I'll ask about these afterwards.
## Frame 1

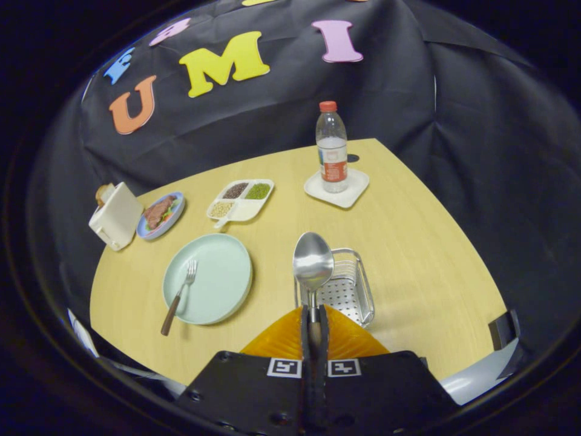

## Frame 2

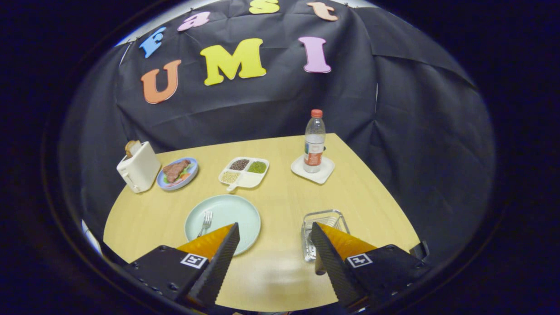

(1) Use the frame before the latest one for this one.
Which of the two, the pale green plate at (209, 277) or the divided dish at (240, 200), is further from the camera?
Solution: The divided dish.
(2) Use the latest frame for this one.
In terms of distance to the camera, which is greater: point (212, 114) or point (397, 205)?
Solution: Point (212, 114).
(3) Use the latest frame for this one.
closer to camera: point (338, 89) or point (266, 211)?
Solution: Point (266, 211).
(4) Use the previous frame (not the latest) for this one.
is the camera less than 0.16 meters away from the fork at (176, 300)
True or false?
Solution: False.
